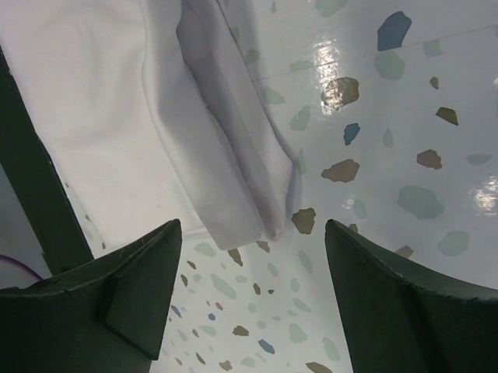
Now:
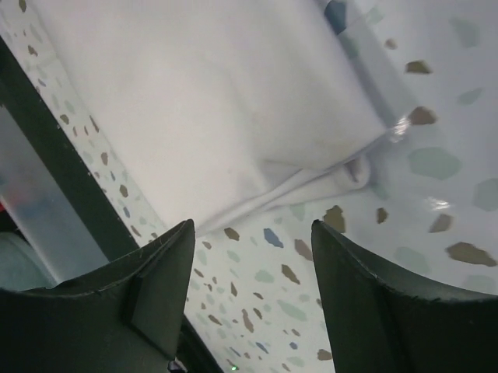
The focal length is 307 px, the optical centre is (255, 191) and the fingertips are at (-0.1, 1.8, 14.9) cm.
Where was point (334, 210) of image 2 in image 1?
[307, 213]
